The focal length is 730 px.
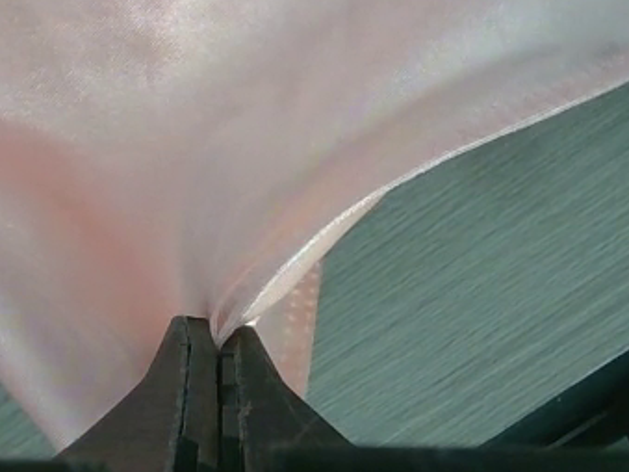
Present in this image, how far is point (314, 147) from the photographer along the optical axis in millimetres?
188

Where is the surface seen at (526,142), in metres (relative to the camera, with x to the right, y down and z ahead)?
(0.066, -0.029, 0.237)

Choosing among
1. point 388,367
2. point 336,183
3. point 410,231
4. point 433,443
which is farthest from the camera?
point 433,443

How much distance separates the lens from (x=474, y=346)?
0.266 meters

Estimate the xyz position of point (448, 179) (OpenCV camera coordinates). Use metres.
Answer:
(0.041, -0.018, 0.233)

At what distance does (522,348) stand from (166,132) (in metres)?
0.156

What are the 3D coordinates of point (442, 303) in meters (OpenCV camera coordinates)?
(0.043, 0.023, 0.253)

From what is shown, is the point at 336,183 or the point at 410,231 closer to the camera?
the point at 336,183

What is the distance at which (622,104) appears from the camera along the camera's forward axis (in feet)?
0.801

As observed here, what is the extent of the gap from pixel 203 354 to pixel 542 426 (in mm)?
224

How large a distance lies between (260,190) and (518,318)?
0.123m

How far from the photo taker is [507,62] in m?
0.185

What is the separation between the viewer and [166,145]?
7.73 inches

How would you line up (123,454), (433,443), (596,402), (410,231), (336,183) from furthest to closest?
(596,402)
(433,443)
(410,231)
(336,183)
(123,454)

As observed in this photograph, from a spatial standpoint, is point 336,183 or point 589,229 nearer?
point 336,183

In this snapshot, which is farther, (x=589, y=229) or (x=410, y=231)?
(x=589, y=229)

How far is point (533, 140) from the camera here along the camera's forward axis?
23.8 cm

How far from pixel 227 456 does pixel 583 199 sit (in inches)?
8.02

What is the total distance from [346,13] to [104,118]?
69 mm

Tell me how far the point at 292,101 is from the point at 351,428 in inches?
4.98

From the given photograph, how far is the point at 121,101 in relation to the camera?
188mm

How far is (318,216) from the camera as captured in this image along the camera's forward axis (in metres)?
0.166

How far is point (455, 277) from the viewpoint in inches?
9.86
